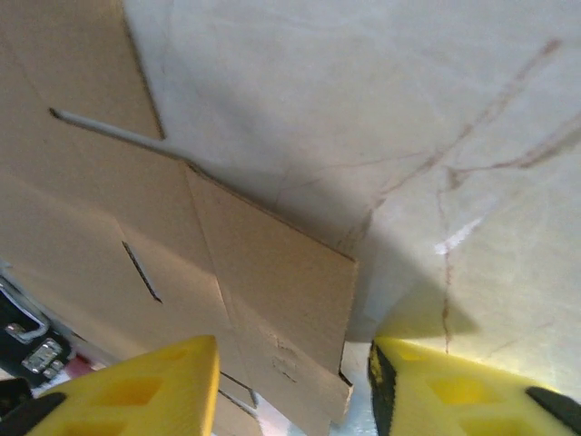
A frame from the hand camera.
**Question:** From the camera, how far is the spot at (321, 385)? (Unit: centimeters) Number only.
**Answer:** 12.8

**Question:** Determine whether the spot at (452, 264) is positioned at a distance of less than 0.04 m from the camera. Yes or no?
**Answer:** No

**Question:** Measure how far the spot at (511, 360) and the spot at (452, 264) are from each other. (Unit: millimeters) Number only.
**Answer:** 28

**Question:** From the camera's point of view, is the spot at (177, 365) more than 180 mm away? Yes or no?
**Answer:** No

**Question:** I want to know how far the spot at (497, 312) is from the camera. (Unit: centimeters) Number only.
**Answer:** 6.4

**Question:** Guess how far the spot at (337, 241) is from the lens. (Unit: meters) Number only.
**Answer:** 0.072

